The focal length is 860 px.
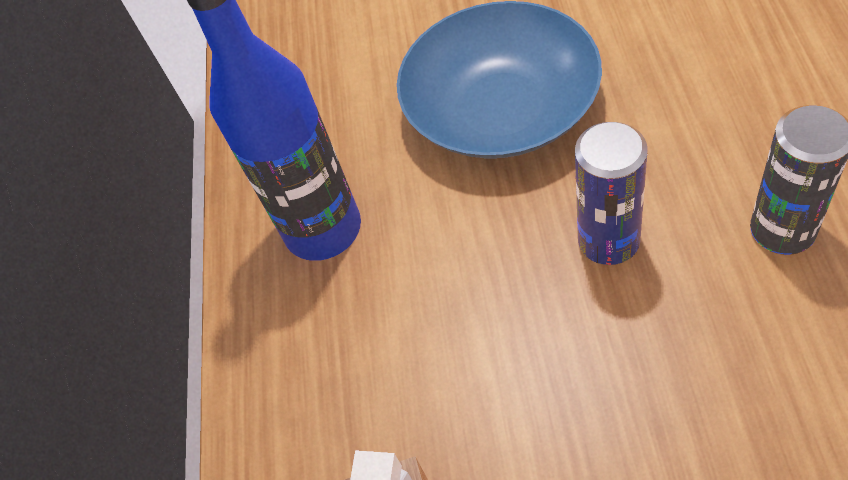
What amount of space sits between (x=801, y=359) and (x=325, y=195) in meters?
0.401

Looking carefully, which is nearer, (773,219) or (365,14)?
(773,219)

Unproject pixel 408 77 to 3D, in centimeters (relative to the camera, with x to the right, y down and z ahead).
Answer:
(-1.5, -15.9, 84.6)

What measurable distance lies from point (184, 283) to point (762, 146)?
3.455 feet

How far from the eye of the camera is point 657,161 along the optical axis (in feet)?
2.589

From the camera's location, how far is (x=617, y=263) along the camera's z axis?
734 mm

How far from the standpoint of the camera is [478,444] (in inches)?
26.59

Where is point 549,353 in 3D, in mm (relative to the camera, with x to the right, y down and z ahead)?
(103, 93, 706)

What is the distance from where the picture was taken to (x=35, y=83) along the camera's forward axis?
1.127 meters

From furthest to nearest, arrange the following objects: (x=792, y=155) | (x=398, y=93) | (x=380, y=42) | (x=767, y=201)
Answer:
(x=380, y=42), (x=398, y=93), (x=767, y=201), (x=792, y=155)

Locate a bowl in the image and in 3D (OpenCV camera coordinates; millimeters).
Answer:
(499, 79), at (76, -161, 869)

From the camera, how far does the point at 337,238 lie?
0.776 m

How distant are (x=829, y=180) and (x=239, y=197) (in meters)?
0.525

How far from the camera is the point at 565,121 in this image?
80.8 cm

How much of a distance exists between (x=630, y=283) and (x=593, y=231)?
0.063 metres

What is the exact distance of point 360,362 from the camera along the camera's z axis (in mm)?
731

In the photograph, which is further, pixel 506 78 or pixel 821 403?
pixel 506 78

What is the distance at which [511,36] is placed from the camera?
0.876 metres
